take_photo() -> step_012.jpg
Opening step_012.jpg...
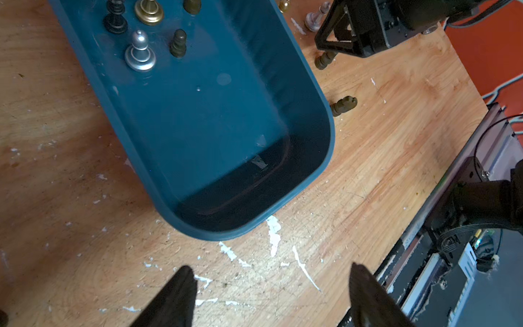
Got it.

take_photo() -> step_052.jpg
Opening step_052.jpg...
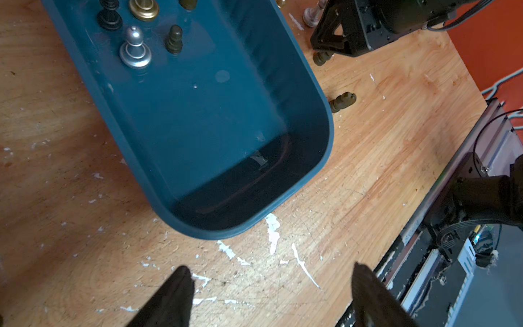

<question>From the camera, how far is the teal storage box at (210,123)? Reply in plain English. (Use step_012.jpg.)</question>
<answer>Depth: 9.5 inches.</answer>
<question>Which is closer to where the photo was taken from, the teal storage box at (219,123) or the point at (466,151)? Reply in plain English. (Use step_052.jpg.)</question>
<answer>The teal storage box at (219,123) is closer to the camera.</answer>
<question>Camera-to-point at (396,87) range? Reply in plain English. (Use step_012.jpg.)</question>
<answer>15.0 inches.</answer>
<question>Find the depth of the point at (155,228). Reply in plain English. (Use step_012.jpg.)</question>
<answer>I'd estimate 8.3 inches.</answer>
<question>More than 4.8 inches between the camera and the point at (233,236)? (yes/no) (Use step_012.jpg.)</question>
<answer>Yes.</answer>
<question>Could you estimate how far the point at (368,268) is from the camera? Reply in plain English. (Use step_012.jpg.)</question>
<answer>The depth is 11.6 inches.</answer>
